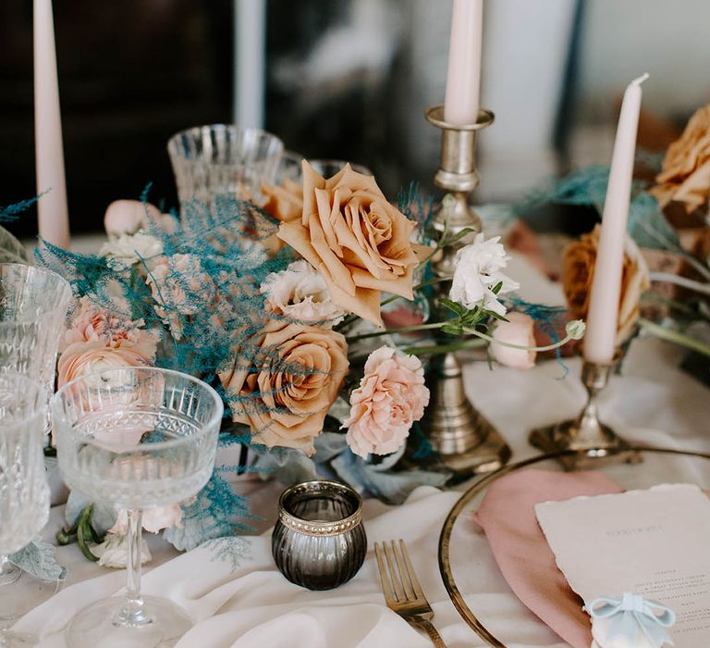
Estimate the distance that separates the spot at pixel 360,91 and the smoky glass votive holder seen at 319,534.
roughly 67.1 centimeters

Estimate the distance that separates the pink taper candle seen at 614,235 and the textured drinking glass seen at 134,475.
roughly 37.9 centimeters

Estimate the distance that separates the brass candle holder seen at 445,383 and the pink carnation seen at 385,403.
roughly 13.9 centimeters

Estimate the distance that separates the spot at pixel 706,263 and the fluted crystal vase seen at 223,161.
roughly 37.8 centimeters

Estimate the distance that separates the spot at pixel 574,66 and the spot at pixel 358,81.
roughly 20.8 centimeters

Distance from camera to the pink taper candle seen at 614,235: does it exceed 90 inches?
No.

